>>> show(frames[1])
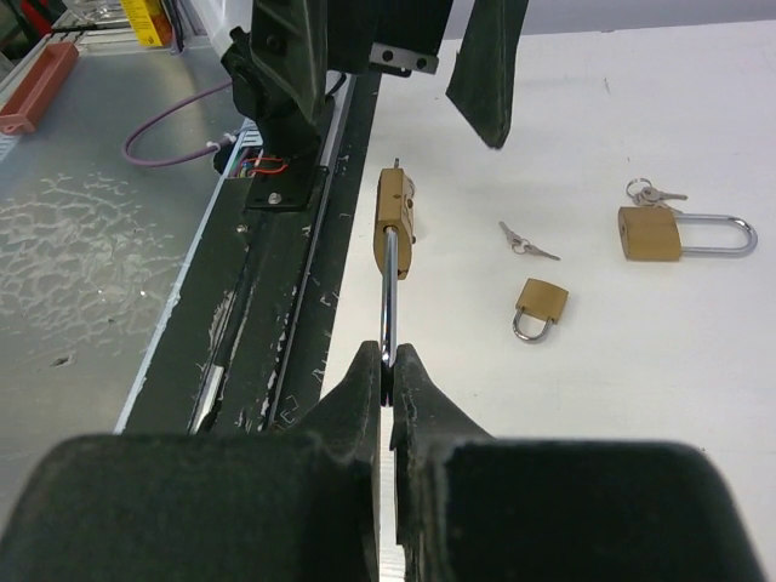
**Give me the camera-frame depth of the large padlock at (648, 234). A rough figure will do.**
That's 43cm.

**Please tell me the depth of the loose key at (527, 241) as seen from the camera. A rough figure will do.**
The camera is 46cm from the loose key at (527, 241).

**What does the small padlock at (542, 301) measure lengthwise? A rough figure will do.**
Roughly 6cm at its longest.

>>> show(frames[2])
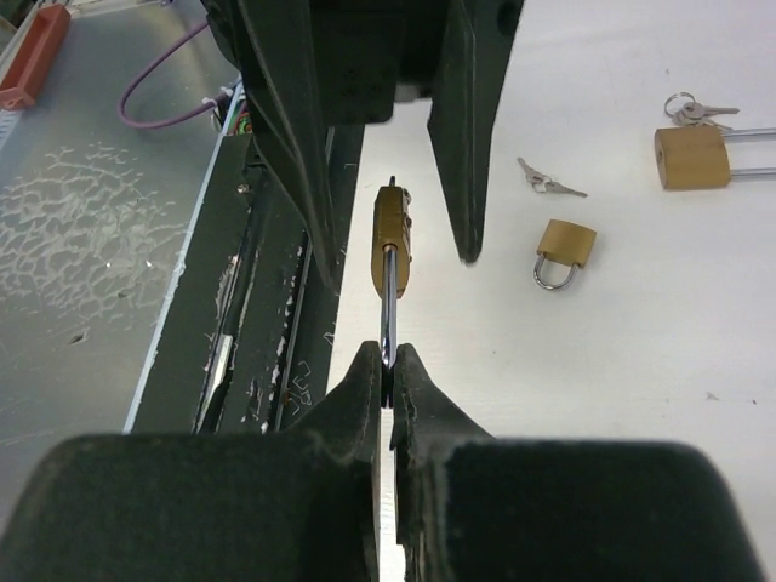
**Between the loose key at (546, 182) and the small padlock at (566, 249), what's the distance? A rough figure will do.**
About 8cm.

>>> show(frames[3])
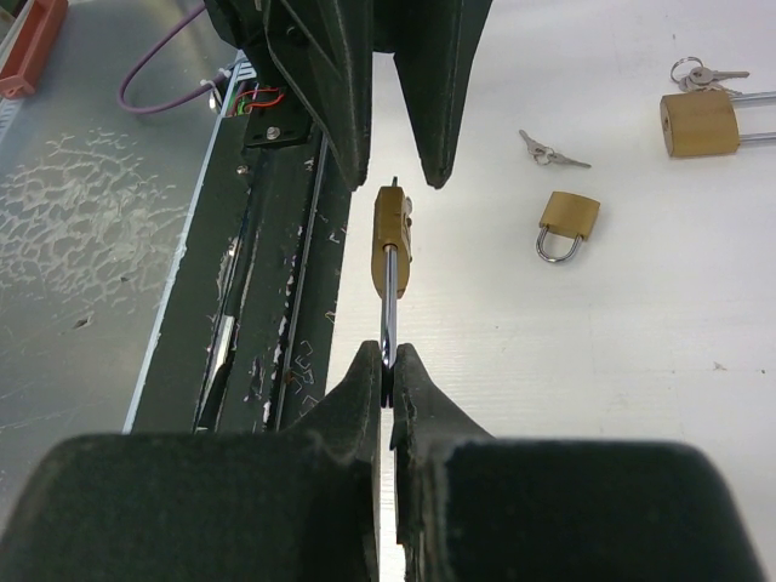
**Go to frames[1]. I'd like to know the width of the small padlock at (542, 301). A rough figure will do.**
It's about 4cm across.

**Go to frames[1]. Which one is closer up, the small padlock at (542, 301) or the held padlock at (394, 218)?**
The held padlock is the nearer one.

